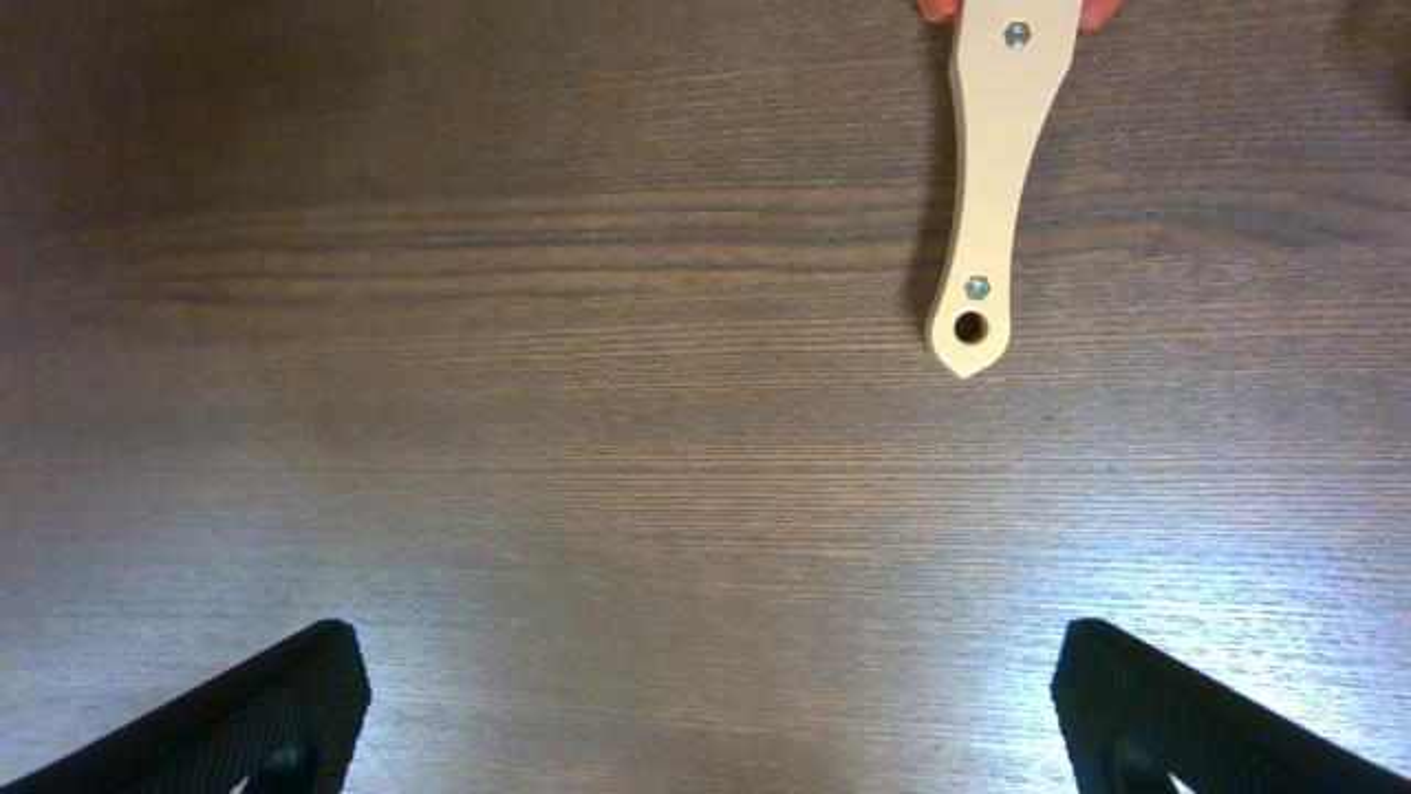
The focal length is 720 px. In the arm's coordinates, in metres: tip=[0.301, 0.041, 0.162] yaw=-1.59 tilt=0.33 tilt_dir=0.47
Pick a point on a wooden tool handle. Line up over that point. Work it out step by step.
Wooden tool handle: pixel (1017, 34)
Where the gripper would land: (774, 425)
Gap right in the picture ≈ 0.073 m
Gap up in the picture ≈ 0.126 m
Picture right, in the arm's axes = (cos(yaw), sin(yaw)) = (cos(-1.59), sin(-1.59)) = (-0.019, -1.000)
Picture up, in the arm's axes = (-sin(yaw), cos(yaw)) = (1.000, -0.019)
Move = gap right × picture right + gap up × picture up = 0.073 × (-0.019, -1.000) + 0.126 × (1.000, -0.019) = (0.125, -0.075) m
New position = tip + move = (0.301, 0.041) + (0.125, -0.075) = (0.426, -0.034) m
Length of the move = √(0.125² + (-0.075)²) = 0.146 m
Already lined up (within 0.02 m)? 0.146 ≥ 0.02, so no
